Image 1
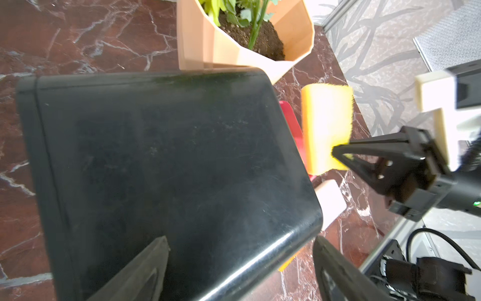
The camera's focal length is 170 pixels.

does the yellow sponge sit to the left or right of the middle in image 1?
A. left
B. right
B
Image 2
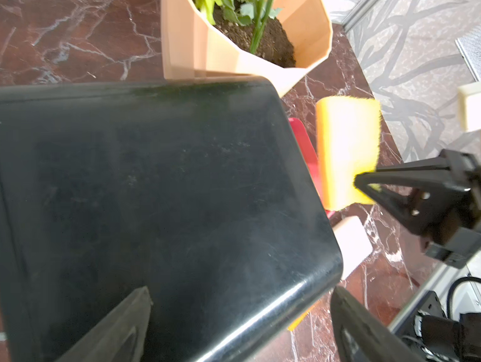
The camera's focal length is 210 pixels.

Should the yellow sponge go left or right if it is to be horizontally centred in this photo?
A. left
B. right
A
